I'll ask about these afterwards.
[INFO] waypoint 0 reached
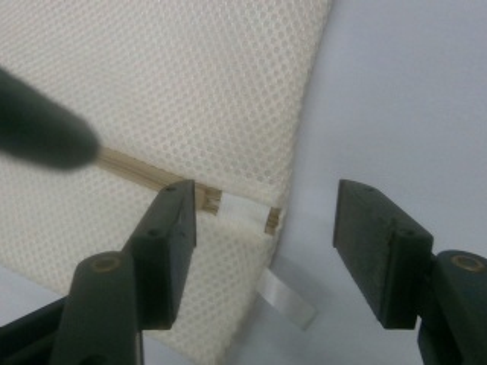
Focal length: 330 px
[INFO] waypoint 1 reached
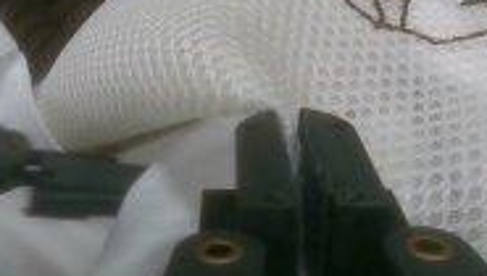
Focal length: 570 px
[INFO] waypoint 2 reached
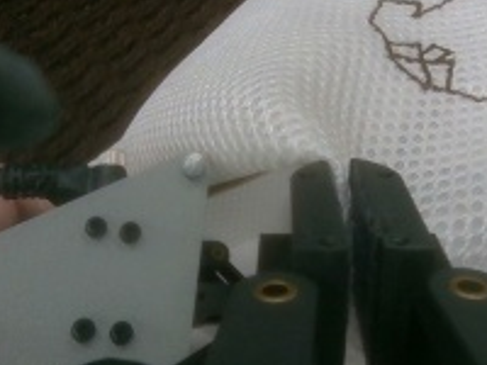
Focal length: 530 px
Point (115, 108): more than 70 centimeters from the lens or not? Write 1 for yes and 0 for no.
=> 0
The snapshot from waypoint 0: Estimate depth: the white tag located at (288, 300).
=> 16.2 centimeters
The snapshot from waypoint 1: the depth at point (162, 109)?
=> 13.9 centimeters
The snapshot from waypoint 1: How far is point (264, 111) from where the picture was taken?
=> 12.0 centimeters
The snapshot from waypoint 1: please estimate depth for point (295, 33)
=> 14.5 centimeters
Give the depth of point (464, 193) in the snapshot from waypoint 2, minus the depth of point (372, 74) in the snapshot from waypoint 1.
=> -2.3 centimeters
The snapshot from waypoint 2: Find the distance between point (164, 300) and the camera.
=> 11.3 centimeters
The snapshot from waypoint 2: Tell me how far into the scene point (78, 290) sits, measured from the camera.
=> 10.7 centimeters
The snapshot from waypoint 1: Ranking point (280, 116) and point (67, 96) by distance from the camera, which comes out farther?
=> point (67, 96)
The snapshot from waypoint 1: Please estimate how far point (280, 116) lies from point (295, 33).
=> 3.2 centimeters
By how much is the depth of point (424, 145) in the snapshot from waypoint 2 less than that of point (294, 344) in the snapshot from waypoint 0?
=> 4.0 centimeters
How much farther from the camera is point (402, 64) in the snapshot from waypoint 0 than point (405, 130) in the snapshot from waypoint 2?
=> 2.5 centimeters
